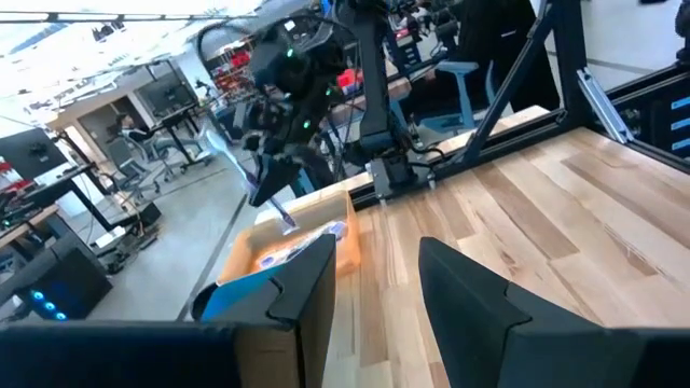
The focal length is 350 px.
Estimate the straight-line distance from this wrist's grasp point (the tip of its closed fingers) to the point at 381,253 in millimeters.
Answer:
503

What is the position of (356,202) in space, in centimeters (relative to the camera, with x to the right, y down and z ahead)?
(2.0, 1.1, 77.7)

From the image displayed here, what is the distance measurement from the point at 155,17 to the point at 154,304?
3833mm

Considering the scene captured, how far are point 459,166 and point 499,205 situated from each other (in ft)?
0.537

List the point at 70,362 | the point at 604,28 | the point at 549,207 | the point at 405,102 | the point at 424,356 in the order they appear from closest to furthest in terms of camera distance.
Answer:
the point at 70,362 < the point at 424,356 < the point at 549,207 < the point at 405,102 < the point at 604,28

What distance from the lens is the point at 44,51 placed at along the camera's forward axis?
4104 mm

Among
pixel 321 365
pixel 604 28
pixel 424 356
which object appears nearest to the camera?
pixel 321 365

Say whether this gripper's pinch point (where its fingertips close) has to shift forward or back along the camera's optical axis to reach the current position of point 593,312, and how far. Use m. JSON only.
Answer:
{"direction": "forward", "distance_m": 0.258}

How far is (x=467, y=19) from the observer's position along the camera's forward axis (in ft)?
5.306

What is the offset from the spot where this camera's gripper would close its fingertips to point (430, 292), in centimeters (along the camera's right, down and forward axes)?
(1.3, 0.7, -1.5)

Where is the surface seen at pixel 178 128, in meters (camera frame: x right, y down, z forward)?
(-2.622, -1.064, 5.405)

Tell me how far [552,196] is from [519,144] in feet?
0.633

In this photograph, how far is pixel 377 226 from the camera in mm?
684

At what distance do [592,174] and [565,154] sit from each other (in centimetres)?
8.7

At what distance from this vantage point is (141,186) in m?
5.242

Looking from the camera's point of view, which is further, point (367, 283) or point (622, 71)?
point (622, 71)

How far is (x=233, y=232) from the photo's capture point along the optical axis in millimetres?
3242

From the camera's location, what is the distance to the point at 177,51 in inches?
188.83

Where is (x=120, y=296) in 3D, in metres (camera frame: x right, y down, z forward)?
(-1.984, 0.873, 3.025)

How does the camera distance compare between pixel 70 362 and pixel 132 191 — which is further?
pixel 132 191

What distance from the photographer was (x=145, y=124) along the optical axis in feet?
16.810

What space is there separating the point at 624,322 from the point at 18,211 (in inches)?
166.11

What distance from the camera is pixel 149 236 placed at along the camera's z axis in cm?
405.7

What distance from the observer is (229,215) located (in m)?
3.671

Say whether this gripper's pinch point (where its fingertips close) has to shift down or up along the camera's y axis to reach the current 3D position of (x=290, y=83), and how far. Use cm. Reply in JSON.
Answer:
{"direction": "up", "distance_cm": 17.2}

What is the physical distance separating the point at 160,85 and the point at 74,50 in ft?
3.461

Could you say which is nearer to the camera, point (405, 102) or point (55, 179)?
point (405, 102)
